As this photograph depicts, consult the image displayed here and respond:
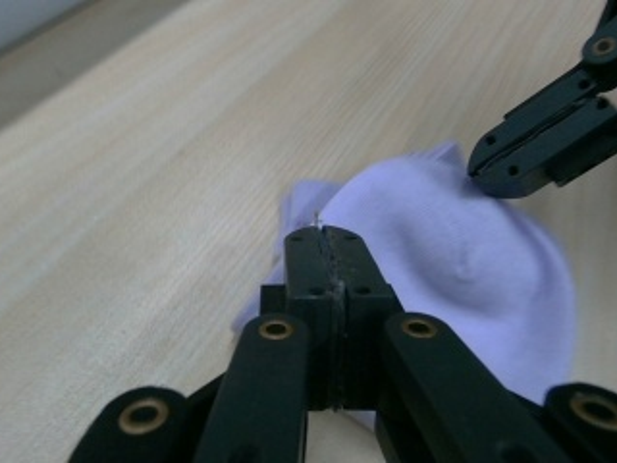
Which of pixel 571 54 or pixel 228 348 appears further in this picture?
pixel 571 54

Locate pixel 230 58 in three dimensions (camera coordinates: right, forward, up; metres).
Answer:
(-0.035, 0.185, 0.077)

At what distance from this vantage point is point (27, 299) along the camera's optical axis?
4.55 inches

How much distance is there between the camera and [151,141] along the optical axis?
15.3 centimetres

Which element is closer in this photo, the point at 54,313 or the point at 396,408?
the point at 396,408

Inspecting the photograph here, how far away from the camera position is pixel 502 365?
11.1cm

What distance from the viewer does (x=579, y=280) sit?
0.16m

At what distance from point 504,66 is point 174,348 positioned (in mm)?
216

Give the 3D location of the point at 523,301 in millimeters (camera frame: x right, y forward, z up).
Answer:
(59, 117, -19)

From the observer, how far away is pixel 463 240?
11.7 cm

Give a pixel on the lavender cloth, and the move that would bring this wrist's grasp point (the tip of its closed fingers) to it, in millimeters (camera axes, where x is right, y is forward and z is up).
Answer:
(457, 261), offset (37, 3, -1)

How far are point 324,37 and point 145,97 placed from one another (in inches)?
3.74

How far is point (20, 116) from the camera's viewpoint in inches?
5.74

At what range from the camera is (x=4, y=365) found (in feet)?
0.35

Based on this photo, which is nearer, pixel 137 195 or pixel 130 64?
pixel 137 195

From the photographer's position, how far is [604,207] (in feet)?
0.61

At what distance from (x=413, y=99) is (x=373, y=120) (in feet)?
0.09

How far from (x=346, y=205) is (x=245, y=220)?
0.04 metres
